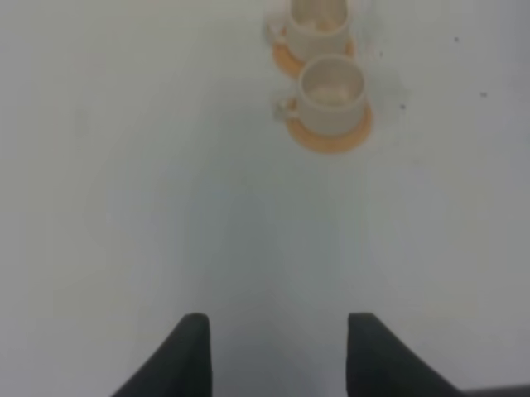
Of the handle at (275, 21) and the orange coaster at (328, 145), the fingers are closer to the orange coaster.
